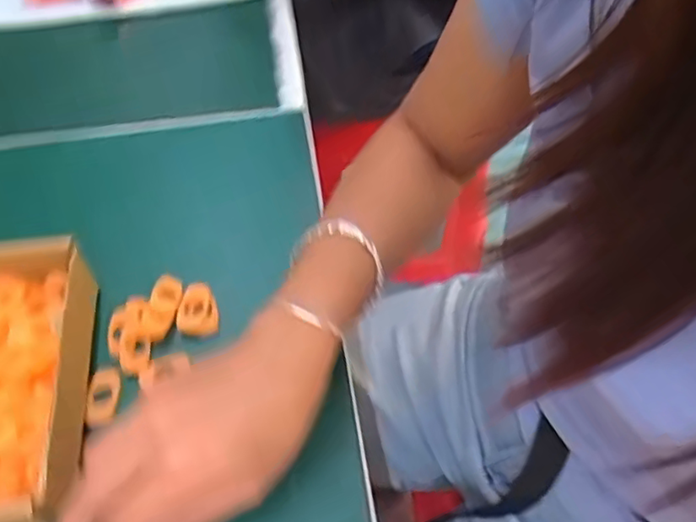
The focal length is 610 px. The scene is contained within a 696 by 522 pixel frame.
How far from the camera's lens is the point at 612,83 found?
23.9 cm

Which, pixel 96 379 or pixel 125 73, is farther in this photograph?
pixel 125 73

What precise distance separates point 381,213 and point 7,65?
17.13 inches

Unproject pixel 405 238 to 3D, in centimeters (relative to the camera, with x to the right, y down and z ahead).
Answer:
(3.8, -1.5, 40.4)

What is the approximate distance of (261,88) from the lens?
0.755m

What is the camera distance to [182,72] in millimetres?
682

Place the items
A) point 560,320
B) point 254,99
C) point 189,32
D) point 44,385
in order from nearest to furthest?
point 560,320 → point 44,385 → point 189,32 → point 254,99

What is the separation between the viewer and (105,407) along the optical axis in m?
0.368

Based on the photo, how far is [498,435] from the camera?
0.452m

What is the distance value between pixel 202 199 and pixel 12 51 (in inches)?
9.31

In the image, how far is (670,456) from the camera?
0.248 metres

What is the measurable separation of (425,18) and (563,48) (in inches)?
20.71

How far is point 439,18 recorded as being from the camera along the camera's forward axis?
74.9 centimetres

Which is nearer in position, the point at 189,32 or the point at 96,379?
the point at 96,379

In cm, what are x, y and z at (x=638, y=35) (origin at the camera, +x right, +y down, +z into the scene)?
(10.6, -8.2, 22.4)

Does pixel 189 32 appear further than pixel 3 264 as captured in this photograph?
Yes

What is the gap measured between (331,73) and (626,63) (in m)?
0.516

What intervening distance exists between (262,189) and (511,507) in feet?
1.110

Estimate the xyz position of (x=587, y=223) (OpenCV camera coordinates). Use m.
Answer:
(0.099, -0.016, 0.255)

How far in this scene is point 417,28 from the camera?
29.29 inches

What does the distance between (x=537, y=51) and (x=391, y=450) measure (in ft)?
1.237

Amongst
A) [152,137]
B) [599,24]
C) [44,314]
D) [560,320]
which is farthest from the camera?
[152,137]

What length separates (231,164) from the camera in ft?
1.779
